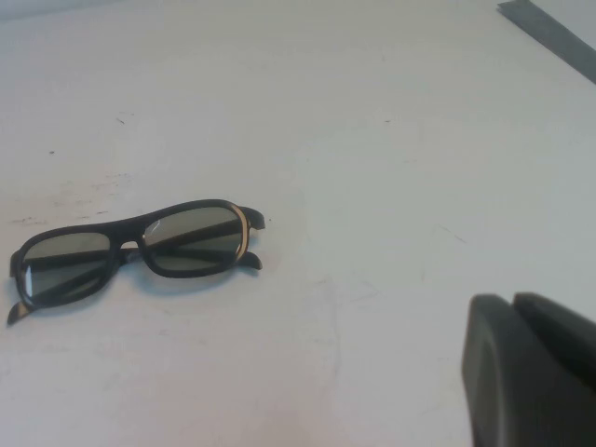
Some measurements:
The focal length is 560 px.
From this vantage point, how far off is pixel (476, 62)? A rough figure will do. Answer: 47 cm
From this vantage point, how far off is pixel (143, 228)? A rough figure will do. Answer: 34 cm
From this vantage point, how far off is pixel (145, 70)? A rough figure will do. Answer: 54 cm
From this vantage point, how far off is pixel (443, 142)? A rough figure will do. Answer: 40 cm
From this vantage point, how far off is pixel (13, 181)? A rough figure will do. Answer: 43 cm
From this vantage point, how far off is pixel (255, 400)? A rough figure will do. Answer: 27 cm
